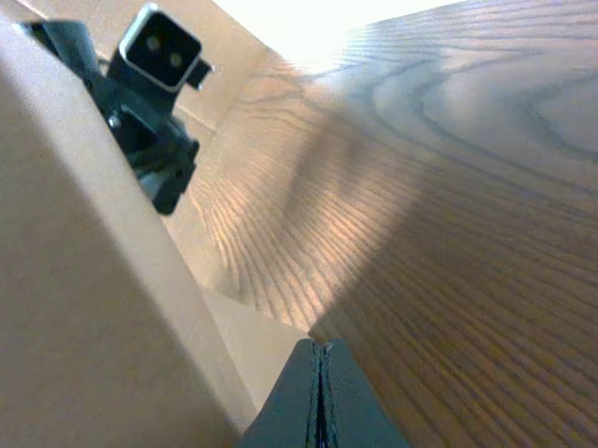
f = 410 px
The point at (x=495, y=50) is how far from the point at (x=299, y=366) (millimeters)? The distance is about 296 mm.
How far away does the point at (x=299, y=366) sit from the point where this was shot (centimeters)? I'd say 7.7 cm.
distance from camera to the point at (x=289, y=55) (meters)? It's 0.716 m away.
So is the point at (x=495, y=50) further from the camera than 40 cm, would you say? no
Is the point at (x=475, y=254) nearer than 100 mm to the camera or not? no
